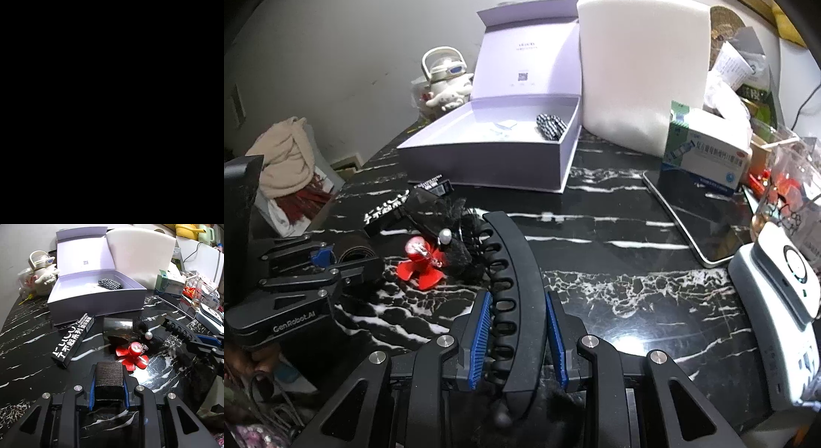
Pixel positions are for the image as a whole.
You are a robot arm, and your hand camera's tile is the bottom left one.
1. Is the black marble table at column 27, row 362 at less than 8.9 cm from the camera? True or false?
false
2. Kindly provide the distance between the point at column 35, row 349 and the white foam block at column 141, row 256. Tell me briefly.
Straight line: 42.2 cm.
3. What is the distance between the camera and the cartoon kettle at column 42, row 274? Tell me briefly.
Approximately 25.9 cm.
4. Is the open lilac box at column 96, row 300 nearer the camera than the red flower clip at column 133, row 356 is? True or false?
false
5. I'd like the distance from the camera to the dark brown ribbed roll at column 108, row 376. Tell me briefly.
I'd say 9.2 cm.
